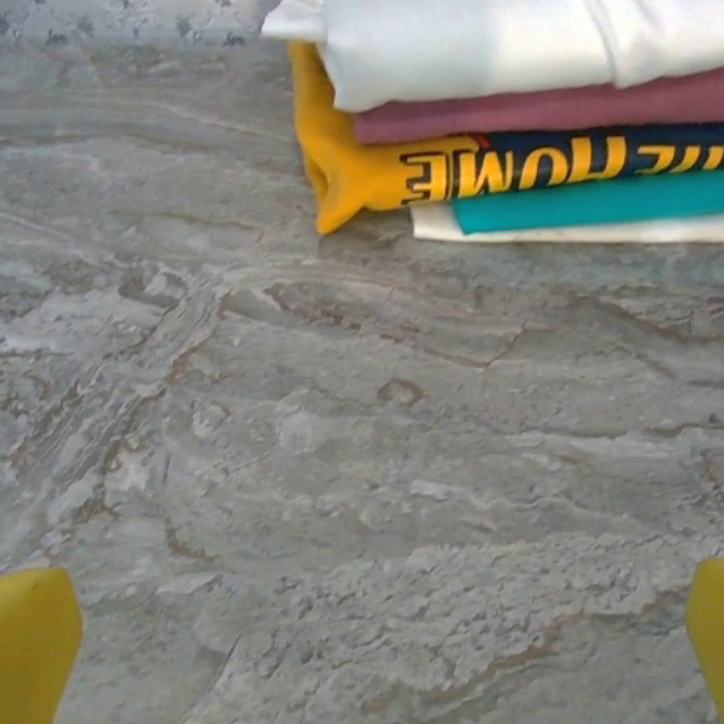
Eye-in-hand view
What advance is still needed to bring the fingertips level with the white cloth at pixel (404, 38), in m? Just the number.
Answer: 0.145
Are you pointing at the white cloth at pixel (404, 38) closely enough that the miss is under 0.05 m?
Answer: no
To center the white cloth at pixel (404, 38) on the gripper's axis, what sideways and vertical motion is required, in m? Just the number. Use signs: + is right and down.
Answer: 0.008, -0.081
